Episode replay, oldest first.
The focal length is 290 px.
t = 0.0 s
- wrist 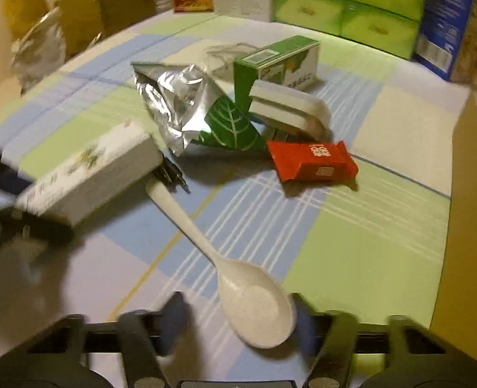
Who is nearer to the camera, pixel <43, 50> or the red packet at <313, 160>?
The red packet at <313, 160>.
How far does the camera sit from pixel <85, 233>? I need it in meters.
0.195 m.
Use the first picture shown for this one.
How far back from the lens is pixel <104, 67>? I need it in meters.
0.396 m.
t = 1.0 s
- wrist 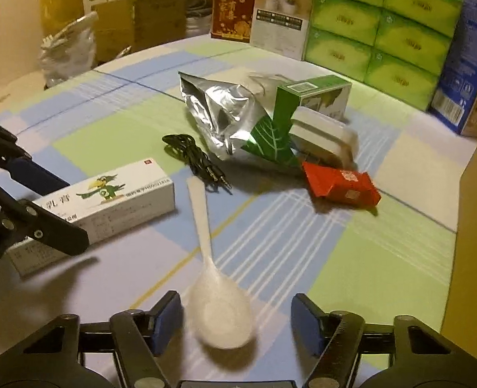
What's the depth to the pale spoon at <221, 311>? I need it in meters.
0.139 m.
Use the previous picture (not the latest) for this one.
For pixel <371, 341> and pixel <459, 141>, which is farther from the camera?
Pixel <459, 141>.
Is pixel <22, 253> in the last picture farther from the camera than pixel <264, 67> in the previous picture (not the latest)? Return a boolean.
False
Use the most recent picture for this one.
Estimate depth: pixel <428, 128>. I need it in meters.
0.408 m.
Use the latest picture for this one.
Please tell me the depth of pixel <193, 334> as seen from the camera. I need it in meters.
0.140 m.
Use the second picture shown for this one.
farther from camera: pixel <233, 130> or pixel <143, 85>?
Pixel <143, 85>.
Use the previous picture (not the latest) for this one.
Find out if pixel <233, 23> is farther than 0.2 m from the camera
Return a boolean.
True
